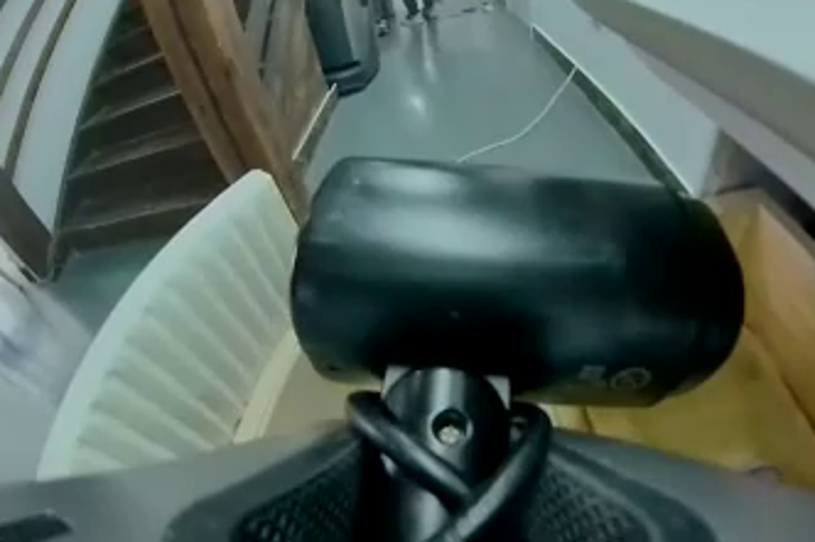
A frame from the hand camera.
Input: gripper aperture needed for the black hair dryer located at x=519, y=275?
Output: The black hair dryer located at x=519, y=275 has a width of 5.8 centimetres.
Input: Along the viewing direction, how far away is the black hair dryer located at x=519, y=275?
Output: The black hair dryer located at x=519, y=275 sits 8.7 centimetres from the camera.
